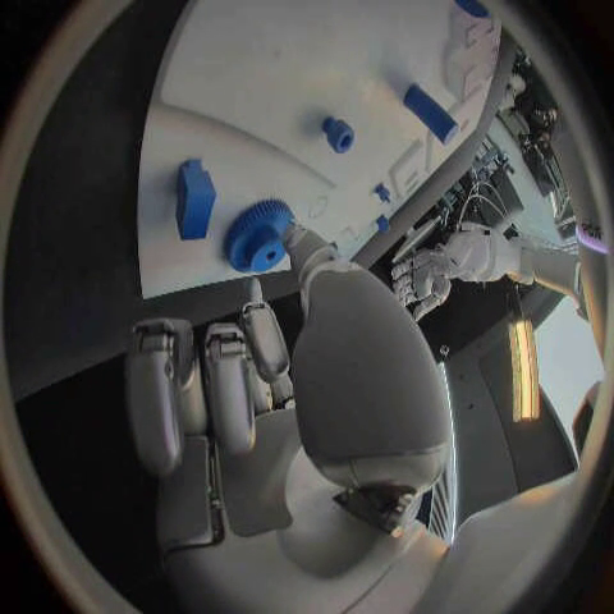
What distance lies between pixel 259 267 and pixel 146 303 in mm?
101

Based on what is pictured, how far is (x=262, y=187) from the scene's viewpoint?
0.332 feet

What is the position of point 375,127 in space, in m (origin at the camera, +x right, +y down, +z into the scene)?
(0.053, -0.105, 0.093)

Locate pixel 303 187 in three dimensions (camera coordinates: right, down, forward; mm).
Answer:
(1, -75, 123)

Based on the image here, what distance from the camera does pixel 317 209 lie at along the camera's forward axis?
158 mm

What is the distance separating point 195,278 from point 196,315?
67mm

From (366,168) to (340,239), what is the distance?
0.436 ft

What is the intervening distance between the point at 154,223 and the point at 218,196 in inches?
1.54

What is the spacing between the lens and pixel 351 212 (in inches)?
8.18

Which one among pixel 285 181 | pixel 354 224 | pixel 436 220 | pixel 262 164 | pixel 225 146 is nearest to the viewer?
pixel 225 146

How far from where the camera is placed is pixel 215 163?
69 mm

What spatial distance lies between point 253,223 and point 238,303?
14.0cm

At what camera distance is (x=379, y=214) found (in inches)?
10.61

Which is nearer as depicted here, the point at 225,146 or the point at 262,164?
the point at 225,146

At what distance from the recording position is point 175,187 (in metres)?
0.07

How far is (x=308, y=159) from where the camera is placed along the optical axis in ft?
0.29

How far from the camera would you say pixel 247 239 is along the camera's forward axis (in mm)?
116

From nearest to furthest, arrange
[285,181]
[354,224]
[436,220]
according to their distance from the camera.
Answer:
[285,181] < [354,224] < [436,220]

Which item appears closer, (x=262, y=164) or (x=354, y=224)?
(x=262, y=164)

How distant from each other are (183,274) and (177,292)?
0.02 metres

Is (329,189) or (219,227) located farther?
(329,189)

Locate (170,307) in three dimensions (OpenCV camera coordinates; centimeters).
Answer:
(-12.5, 0.0, 13.6)

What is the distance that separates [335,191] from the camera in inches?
5.89
